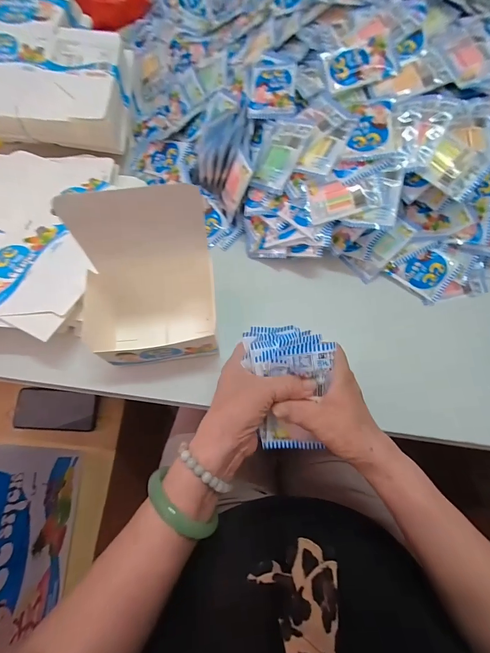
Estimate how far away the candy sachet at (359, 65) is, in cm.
44.6
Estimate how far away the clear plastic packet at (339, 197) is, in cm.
42.6
